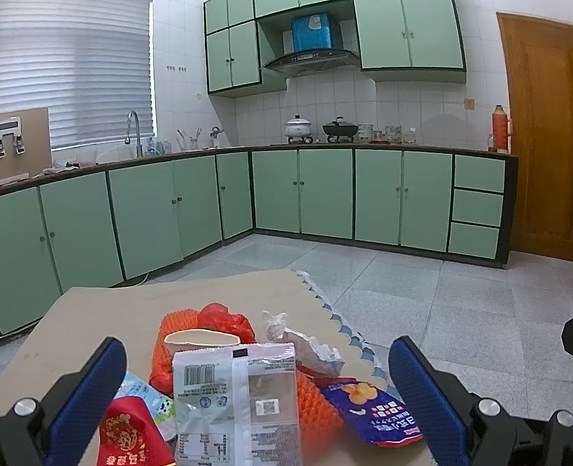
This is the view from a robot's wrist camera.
Query: Less than 4000 mm between the lens and pixel (58, 127)? (yes/no)
Result: yes
Query: Can you tell me whether pixel (91, 254) or pixel (113, 388) is closer to the camera?
Result: Pretty sure it's pixel (113, 388).
Query: What depth does the camera see pixel (204, 324) at in mm?
Result: Around 447 mm.
Query: What is the distance between the camera and pixel (496, 212) in mm?
Result: About 1860 mm from the camera.
Query: distance camera pixel (396, 432)
In mm, please.
Result: About 263 mm from the camera.
Query: Determine whether pixel (351, 328) is located at a distance greater than 300 mm from the camera. (yes/no)
Result: yes
